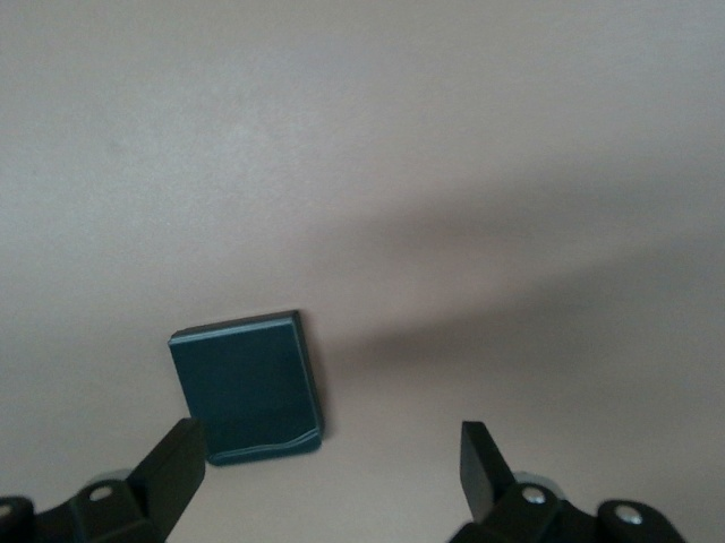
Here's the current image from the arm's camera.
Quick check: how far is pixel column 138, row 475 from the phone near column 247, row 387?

About 13.1 centimetres.

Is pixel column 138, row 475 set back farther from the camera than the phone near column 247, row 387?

No.

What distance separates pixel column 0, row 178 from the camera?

About 24.1 centimetres.

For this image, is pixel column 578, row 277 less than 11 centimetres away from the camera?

No.

